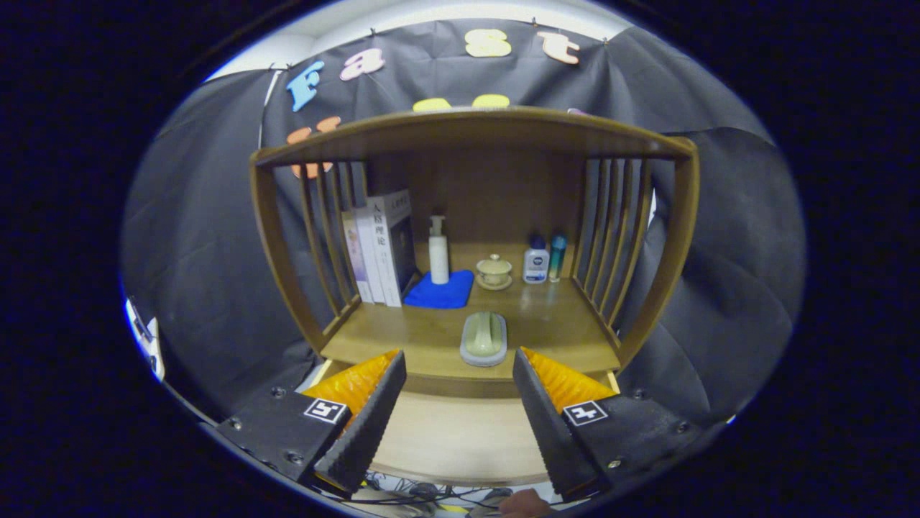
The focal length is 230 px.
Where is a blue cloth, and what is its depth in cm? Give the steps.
Pixel: (429, 296)
Edge pixels: (412, 289), (470, 289)
Apparent size = 470 − 412 = 58 px
Actual size ≈ 13.6 cm
Distance = focal length × actual size ÷ apparent size = 230 × 13.6 ÷ 58 = 53.9 cm
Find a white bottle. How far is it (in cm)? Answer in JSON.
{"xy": [535, 256], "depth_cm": 54.3}
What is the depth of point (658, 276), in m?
0.232
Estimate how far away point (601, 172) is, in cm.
37.4
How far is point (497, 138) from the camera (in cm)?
32.4
